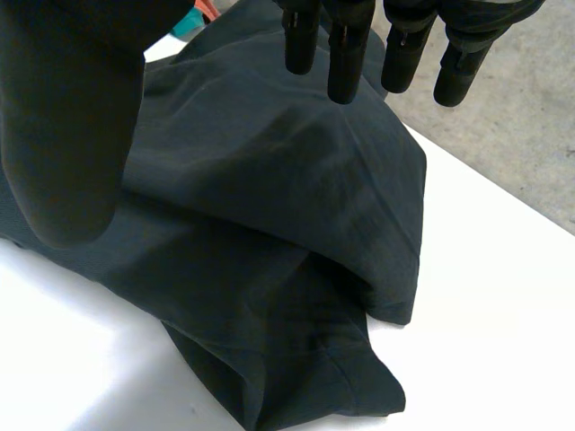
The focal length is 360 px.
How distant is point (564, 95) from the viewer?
564mm

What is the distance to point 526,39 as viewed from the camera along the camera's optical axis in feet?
1.829

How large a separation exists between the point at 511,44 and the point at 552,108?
12.5cm

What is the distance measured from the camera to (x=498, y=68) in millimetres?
591

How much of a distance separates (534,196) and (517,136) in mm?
119

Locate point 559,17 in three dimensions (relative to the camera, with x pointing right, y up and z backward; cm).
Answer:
(41.3, 29.3, -52.8)

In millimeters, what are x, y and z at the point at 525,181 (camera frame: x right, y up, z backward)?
(441, 56, -643)

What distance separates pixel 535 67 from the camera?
56.7 centimetres

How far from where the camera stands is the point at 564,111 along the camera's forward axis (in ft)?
1.877

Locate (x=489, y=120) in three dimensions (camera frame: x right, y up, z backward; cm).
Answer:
(36.7, 16.5, -63.0)

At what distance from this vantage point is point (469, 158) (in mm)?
671

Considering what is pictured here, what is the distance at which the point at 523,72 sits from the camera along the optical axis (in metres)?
0.577

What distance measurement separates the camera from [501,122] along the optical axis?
62.2cm

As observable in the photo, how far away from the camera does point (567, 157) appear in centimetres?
59.7
